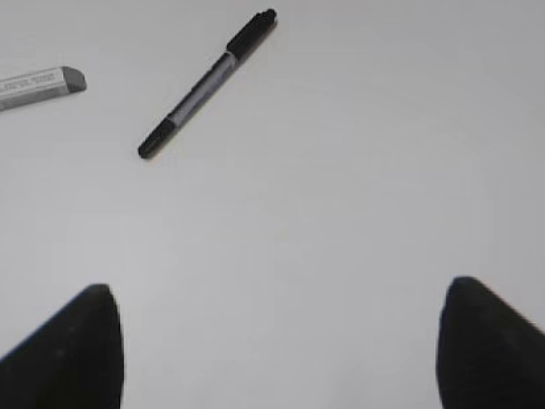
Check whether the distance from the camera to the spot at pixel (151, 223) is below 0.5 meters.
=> yes
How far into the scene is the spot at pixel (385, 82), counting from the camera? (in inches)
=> ~16.3 inches
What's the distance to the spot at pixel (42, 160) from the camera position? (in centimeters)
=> ~38.2 centimeters
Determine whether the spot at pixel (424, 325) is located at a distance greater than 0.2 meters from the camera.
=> yes
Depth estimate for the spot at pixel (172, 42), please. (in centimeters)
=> ~42.5 centimeters
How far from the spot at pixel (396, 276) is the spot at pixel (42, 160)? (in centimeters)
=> ~21.3 centimeters
